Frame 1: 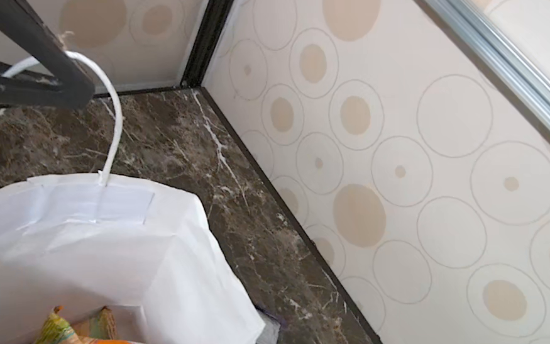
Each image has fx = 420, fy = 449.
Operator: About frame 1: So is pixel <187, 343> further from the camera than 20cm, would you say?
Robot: yes
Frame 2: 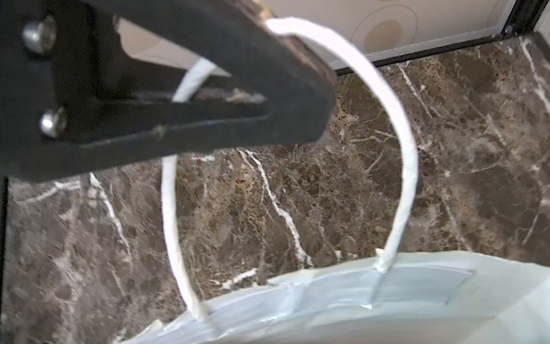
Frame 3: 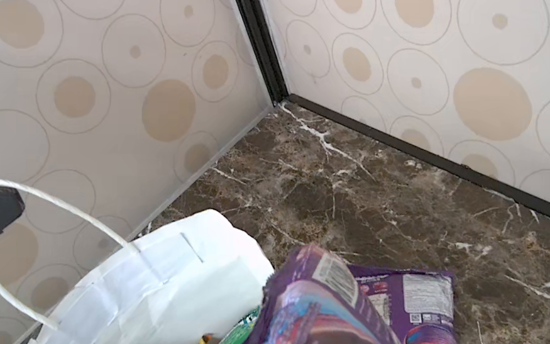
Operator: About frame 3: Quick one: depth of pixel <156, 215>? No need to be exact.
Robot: 81cm
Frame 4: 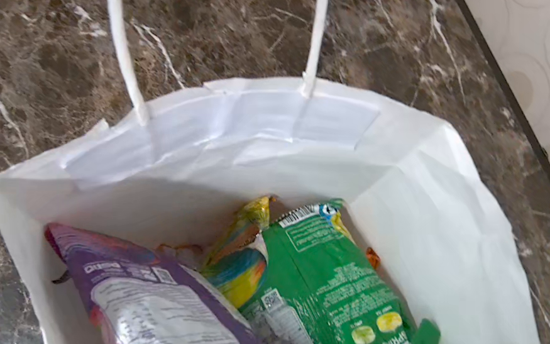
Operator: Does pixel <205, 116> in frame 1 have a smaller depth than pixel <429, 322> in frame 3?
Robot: no
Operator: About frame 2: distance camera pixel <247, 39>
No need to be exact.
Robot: 9cm
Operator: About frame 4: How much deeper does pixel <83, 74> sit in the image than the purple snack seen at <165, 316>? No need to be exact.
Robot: 28cm
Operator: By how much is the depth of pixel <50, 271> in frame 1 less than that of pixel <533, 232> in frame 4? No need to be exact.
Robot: 14cm
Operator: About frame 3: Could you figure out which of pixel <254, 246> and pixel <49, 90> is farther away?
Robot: pixel <49, 90>
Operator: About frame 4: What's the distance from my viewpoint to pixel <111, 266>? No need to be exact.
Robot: 21cm
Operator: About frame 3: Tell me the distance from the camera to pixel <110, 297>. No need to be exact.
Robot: 35cm
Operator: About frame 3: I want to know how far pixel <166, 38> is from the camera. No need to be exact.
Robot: 72cm
